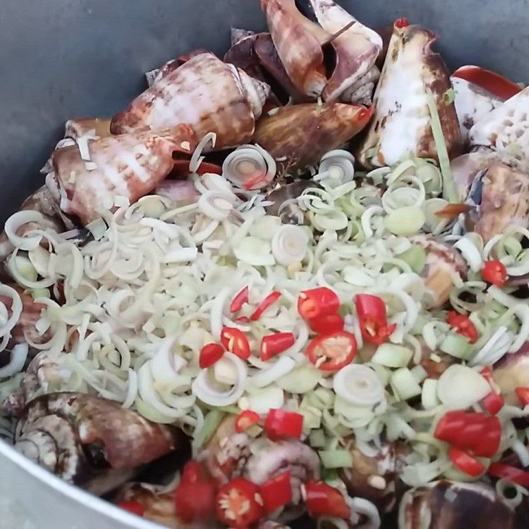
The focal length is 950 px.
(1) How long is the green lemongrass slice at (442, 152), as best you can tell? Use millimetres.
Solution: 42 millimetres
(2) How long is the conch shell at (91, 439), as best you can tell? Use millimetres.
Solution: 48 millimetres
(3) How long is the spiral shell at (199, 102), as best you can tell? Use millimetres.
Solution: 58 millimetres
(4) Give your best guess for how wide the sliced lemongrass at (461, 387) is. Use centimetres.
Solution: 1.6 centimetres
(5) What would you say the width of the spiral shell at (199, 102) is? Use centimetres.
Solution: 3.1 centimetres
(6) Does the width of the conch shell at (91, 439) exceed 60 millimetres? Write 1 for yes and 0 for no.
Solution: 0
